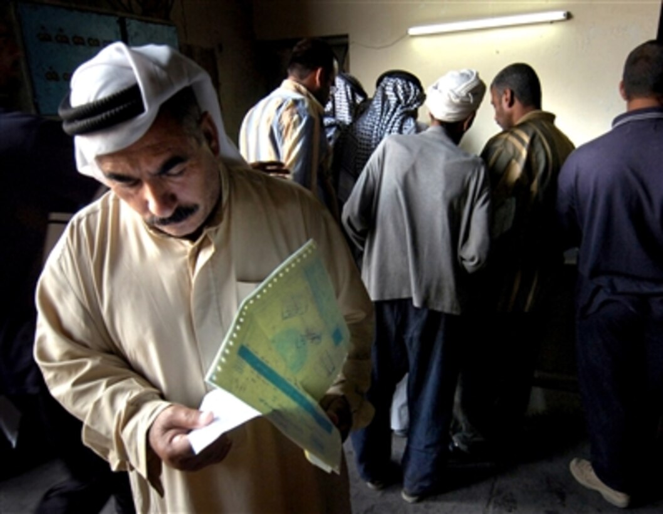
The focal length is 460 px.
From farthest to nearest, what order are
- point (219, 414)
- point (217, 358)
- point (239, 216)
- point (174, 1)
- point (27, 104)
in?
point (174, 1) → point (27, 104) → point (239, 216) → point (219, 414) → point (217, 358)

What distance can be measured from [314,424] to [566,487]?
1.86 m

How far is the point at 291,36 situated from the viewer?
480 cm

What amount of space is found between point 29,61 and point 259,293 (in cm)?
265

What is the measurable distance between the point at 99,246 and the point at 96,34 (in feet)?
8.80

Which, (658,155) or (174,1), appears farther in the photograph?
(174,1)

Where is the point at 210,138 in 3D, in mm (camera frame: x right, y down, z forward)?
(-219, -216, 835)

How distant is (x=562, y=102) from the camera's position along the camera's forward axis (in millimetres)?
4109

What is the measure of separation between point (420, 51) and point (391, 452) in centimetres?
369

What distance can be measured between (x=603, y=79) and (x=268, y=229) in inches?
165

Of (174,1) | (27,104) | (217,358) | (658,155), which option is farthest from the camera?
(174,1)

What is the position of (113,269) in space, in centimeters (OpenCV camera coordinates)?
(-39, 2, 82)

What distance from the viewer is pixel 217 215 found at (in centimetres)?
86

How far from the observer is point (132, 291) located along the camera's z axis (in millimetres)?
819

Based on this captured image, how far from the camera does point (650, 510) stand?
1907mm

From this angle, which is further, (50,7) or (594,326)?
(50,7)

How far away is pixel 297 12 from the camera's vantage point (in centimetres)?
466

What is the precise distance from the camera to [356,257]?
8.12ft

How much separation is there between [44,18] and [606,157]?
2.89 meters

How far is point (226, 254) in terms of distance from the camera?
0.85m

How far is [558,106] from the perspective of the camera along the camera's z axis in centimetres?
414

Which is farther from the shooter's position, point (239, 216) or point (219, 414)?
point (239, 216)

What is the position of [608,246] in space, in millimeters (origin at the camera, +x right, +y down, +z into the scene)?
(1047, -41, 1735)
